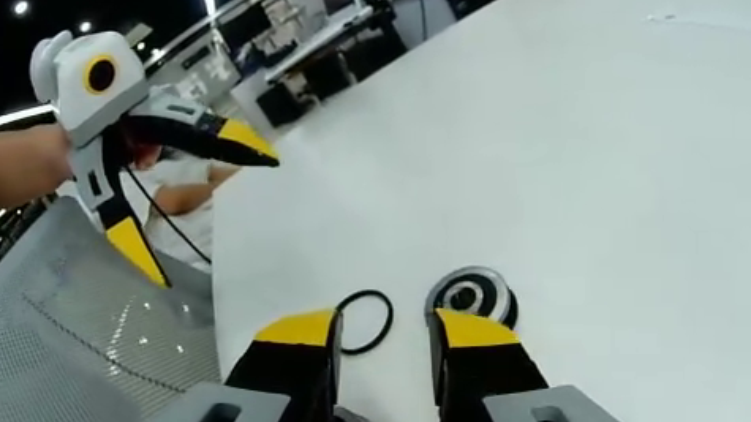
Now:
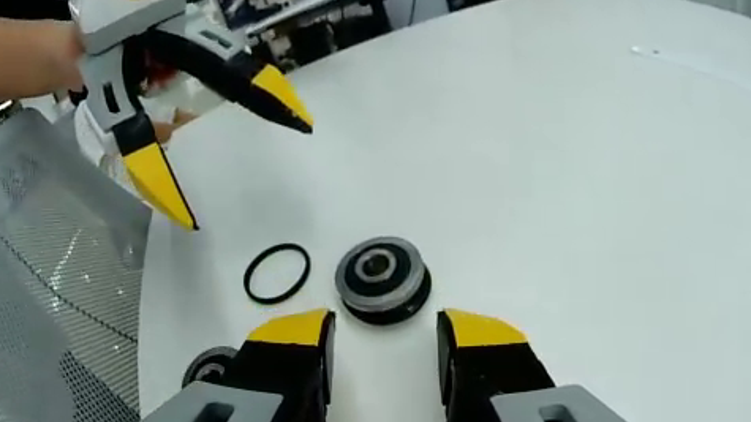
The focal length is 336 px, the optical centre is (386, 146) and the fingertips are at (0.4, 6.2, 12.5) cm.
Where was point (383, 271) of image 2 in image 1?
[471, 303]
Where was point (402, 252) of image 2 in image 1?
[487, 281]
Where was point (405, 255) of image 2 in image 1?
[490, 284]
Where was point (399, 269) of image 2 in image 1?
[486, 300]
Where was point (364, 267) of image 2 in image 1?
[452, 302]
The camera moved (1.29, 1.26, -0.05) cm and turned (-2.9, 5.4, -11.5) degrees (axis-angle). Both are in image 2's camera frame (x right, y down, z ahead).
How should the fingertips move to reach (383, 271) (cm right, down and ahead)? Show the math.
Same point in image 1: (471, 303)
Lens distortion: too large to triangulate
Depth by eye ≈ 14.4 cm
Right of the camera ≈ -0.1 cm
Down from the camera ≈ 5.6 cm
Offset = (right, down, depth) − fingertips = (-0.1, 5.6, 14.4) − (0.4, 6.2, 12.5) = (-0.5, -0.6, 1.9) cm
Is that point where the fingertips would close? no
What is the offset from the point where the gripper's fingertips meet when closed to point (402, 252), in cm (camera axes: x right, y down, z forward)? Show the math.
Same point in image 1: (487, 281)
Lens distortion: too large to triangulate
Depth by eye ≈ 15.1 cm
Right of the camera = (x − centre x) × depth ÷ focal length = (402 − 386) × 15.1 ÷ 336 = 0.7 cm
Down from the camera = (y − centre y) × depth ÷ focal length = (252 − 146) × 15.1 ÷ 336 = 4.8 cm
Offset = (right, down, depth) − fingertips = (0.7, 4.8, 15.1) − (0.4, 6.2, 12.5) = (0.3, -1.4, 2.6) cm
Is that point where the fingertips would close? no
